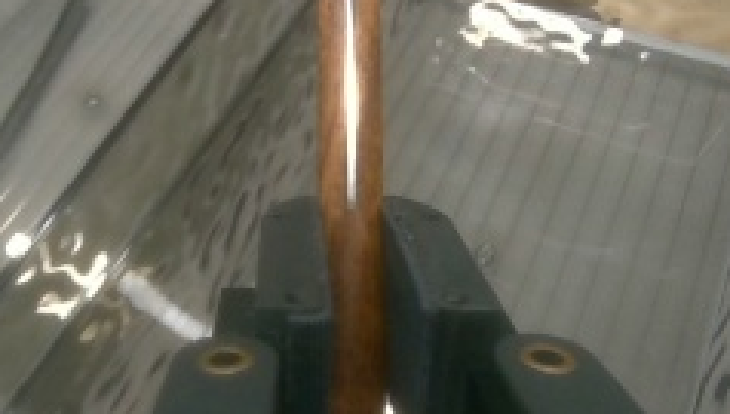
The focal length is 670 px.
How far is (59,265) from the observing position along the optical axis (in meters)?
0.175

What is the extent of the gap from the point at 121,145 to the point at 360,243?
11.6 cm

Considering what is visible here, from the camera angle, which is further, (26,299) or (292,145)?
(292,145)

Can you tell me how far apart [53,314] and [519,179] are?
6.82 inches

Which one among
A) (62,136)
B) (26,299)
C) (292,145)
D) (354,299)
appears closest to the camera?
(354,299)

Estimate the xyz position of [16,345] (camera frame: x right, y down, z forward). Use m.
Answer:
(-0.093, 0.037, 0.169)

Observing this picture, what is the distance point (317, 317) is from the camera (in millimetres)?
70

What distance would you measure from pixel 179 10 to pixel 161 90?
0.138 m

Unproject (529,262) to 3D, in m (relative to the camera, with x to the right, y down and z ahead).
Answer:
(0.057, 0.019, 0.244)

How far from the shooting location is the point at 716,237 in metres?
0.250

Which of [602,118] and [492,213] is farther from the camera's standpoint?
[602,118]

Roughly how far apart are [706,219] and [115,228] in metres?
0.206

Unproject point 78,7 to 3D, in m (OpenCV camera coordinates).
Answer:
(-0.141, -0.098, 0.313)

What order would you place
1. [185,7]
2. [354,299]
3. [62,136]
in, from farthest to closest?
[185,7]
[62,136]
[354,299]

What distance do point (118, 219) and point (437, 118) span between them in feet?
0.460

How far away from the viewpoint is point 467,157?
26.8cm

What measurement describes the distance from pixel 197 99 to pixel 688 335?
0.178m

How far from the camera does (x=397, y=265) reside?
0.086m

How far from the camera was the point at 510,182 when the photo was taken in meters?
0.262

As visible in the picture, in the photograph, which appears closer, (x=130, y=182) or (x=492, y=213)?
(x=130, y=182)

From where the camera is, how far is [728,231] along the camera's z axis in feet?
0.821

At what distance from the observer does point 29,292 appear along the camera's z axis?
166 mm

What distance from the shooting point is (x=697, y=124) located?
27.8 centimetres
